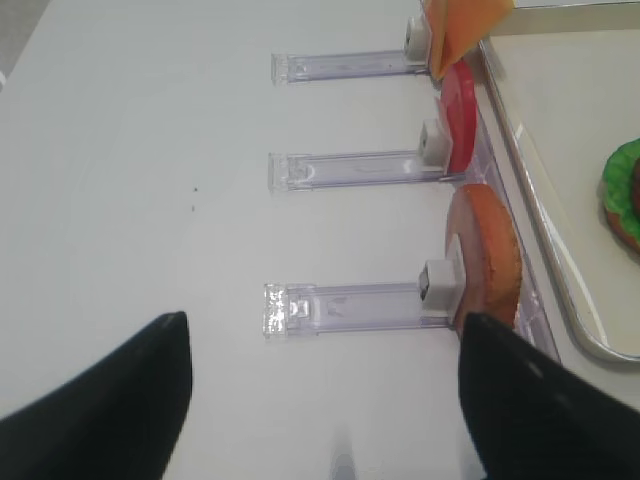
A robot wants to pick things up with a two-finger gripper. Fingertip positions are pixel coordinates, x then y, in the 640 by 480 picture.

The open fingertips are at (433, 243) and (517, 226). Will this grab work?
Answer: Yes

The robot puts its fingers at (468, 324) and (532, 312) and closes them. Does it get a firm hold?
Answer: Yes

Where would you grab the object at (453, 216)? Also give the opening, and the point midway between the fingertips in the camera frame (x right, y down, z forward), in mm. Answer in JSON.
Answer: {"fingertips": [[438, 257], [518, 232]], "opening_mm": 52, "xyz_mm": [93, 16, 289]}

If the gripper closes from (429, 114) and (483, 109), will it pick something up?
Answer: Yes

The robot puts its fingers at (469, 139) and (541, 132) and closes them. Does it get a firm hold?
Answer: No

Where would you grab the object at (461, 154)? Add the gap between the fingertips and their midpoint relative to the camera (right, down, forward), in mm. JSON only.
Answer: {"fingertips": [[424, 116], [489, 113]], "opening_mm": 50, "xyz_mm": [106, -80, 382]}

